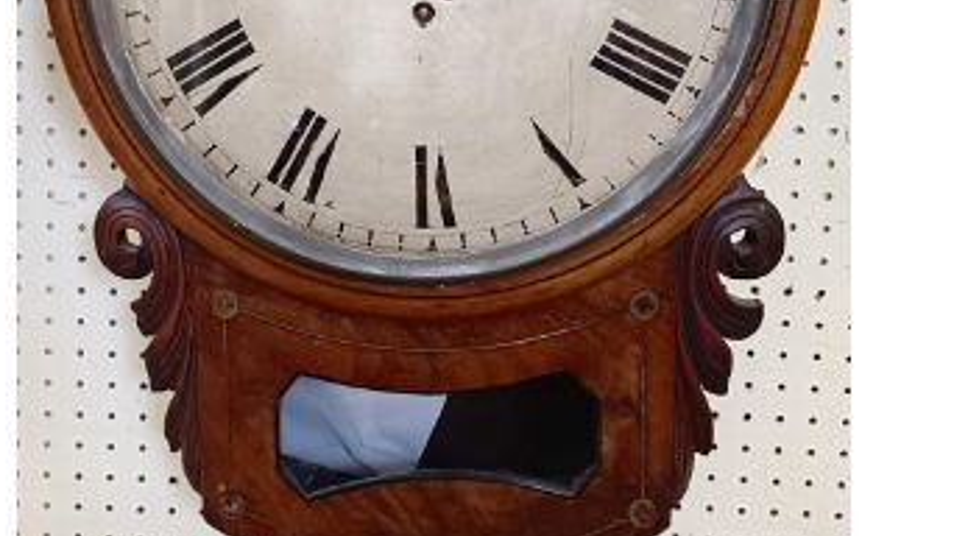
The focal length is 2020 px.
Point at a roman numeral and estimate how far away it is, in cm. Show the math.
Pixel: (640, 62)
Endpoints: (603, 43), (679, 79)
Span in the image = sqrt((679 - 603)^2 + (79 - 43)^2) = 84 px
Real span: about 3.8 cm
Distance from the camera = focal length * real span / span in the image = 2020 * 3.8 / 84 = 91.4 cm
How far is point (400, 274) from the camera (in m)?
0.92
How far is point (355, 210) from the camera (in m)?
0.93
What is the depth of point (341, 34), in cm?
92.5
